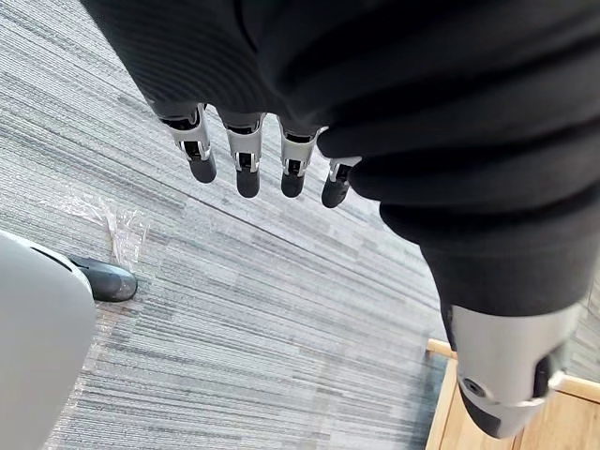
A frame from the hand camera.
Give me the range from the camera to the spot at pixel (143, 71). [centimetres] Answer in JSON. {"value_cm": 7.5}
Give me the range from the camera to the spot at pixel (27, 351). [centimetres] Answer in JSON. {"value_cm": 17.0}
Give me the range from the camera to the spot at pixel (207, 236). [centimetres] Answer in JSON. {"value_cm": 58.3}
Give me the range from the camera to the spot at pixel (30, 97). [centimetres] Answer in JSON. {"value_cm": 46.3}
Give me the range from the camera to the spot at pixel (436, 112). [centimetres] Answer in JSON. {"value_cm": 4.5}
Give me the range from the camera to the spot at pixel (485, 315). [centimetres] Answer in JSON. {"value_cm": 6.9}
